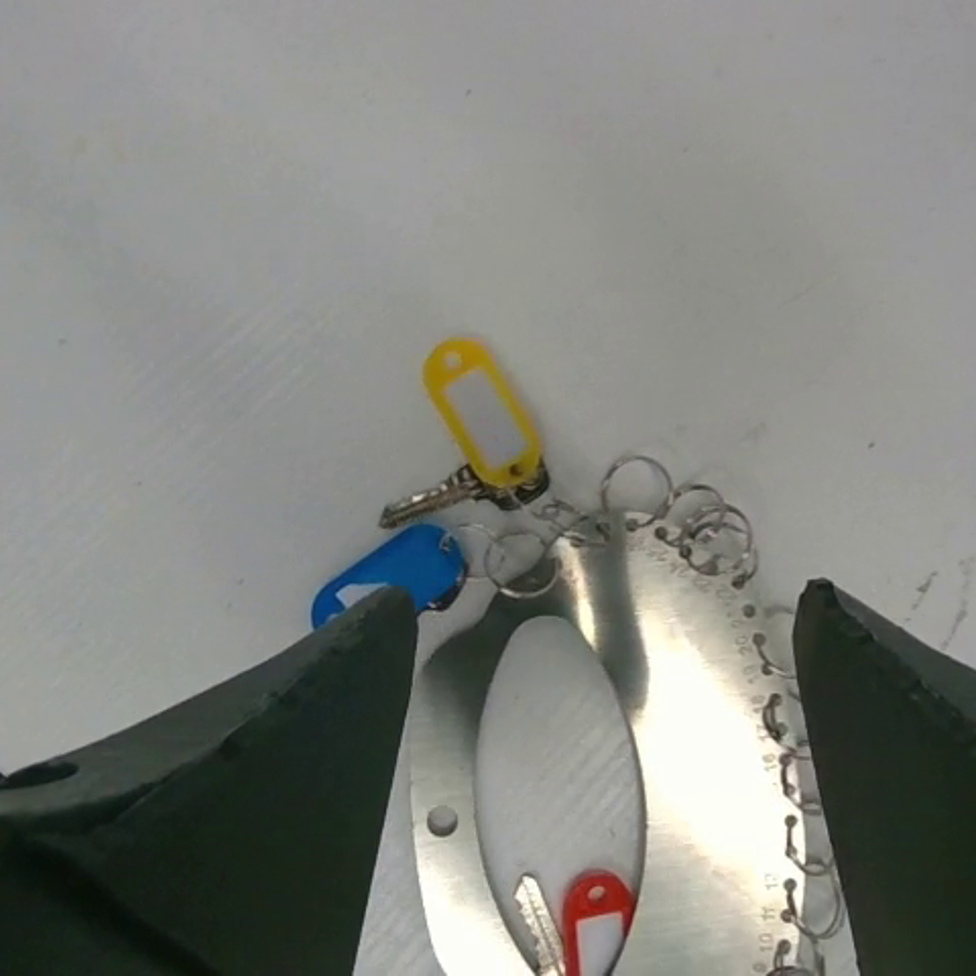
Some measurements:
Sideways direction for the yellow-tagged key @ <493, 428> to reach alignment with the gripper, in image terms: right.
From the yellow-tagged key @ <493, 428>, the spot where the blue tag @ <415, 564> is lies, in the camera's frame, 0.9 inches to the left, 1.6 inches down and 0.4 inches back.
